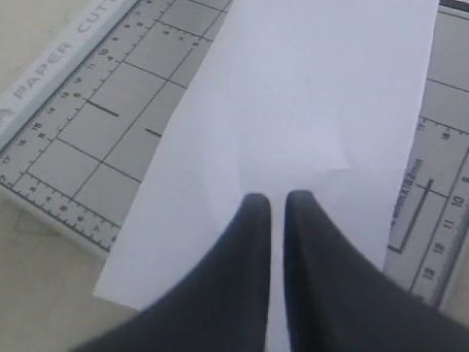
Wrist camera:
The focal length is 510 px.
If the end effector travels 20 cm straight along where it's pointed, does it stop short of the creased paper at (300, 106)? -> no
